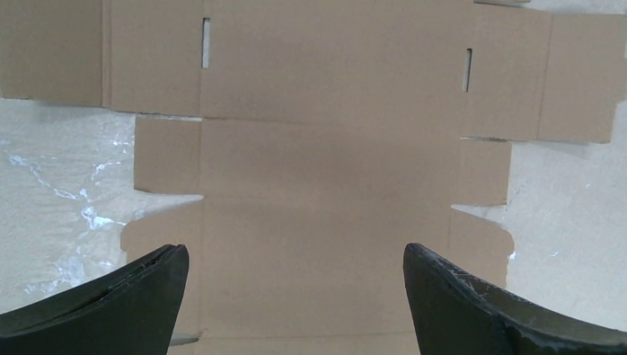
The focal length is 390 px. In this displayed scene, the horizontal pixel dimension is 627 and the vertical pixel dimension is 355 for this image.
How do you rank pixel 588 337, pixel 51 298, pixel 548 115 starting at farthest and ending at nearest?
1. pixel 548 115
2. pixel 51 298
3. pixel 588 337

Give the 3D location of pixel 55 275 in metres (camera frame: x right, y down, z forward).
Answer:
(-0.157, 0.059, 0.230)

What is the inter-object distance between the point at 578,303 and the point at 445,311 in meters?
0.273

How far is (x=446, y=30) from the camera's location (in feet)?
0.875

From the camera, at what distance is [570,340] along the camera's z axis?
0.197 ft

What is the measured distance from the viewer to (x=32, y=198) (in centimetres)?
22.6

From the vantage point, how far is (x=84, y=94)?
22.1 cm

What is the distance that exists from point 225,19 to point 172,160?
93 mm

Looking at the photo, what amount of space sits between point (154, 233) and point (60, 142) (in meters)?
0.076

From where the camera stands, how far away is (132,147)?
235 mm

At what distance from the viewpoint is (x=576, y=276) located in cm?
29.9

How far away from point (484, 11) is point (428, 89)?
69 mm

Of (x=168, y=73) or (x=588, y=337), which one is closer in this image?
(x=588, y=337)

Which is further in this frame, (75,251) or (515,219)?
(515,219)

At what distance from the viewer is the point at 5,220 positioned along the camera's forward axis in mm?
224

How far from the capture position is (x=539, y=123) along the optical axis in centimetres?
28.1

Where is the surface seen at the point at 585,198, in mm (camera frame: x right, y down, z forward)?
(210, 16, 296)

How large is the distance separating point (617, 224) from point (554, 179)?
0.232 feet

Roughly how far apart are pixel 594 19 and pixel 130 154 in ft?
1.102

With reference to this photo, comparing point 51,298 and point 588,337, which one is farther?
point 51,298

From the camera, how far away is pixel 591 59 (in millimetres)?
282

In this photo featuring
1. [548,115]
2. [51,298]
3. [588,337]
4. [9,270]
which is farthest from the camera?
[548,115]

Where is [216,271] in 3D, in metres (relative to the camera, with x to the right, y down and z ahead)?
(-0.062, 0.061, 0.248)
